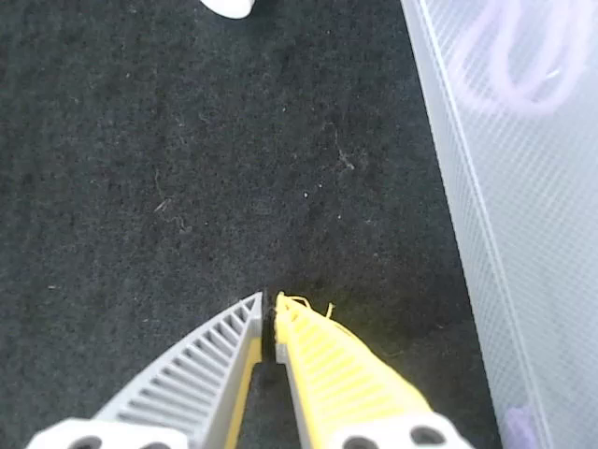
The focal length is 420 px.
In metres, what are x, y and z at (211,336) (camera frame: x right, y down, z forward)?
(-0.020, 0.029, 0.108)

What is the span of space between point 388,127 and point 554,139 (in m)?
0.058

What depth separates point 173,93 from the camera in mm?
157

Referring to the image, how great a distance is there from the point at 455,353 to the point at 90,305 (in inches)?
4.92

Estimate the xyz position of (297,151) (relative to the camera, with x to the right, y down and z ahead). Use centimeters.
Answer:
(0.3, -2.4, 15.1)

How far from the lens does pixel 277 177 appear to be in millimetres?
150

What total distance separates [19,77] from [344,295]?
0.478ft

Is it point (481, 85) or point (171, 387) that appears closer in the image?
point (171, 387)

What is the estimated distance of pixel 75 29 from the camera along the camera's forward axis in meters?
0.163

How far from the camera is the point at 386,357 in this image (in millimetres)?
140

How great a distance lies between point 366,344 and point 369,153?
65mm

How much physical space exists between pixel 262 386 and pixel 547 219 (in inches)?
4.43

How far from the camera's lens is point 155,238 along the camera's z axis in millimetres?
150

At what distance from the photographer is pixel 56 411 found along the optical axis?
0.145 meters

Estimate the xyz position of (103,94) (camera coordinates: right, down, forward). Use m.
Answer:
(-0.069, -0.046, 0.158)

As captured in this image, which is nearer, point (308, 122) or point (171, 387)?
point (171, 387)

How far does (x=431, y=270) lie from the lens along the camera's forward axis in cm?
14.3

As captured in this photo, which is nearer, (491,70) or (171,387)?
(171,387)

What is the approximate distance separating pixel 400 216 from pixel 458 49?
0.212 feet

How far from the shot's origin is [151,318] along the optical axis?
147mm

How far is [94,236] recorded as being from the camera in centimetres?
15.2
